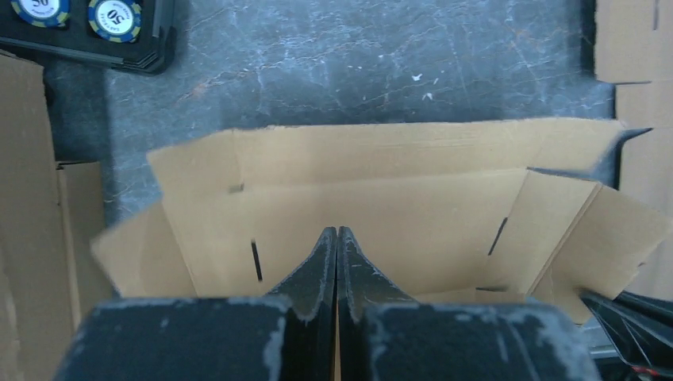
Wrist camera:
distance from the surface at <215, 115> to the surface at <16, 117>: 15.2 cm
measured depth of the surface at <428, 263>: 38.6 cm
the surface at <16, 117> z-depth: 24.4 cm
